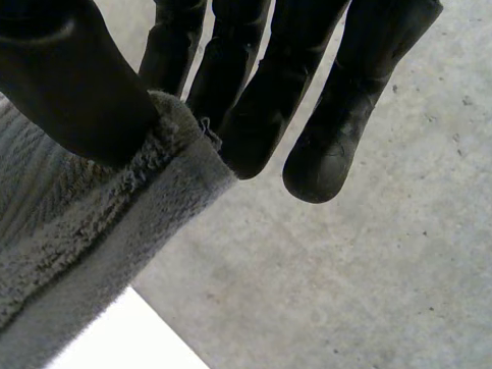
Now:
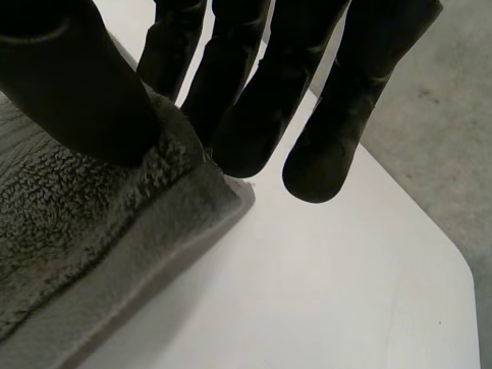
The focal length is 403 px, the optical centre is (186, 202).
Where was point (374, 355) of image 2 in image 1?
out of view
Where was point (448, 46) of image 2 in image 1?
[219, 267]
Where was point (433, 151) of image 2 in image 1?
[221, 336]
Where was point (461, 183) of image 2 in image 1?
[242, 359]
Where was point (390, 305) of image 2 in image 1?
out of view
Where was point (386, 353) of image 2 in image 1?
out of view
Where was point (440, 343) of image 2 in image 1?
out of view
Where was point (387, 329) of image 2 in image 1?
out of view
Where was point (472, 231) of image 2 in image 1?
out of view
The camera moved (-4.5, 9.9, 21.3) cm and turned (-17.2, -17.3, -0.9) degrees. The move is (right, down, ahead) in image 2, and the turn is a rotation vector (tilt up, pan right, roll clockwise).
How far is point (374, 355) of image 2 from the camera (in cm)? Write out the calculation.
Match in image 1: out of view, so can't triangulate
Depth ≈ 32.4 cm
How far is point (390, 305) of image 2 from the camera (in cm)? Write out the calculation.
Match in image 1: out of view, so can't triangulate
Depth ≈ 38.1 cm
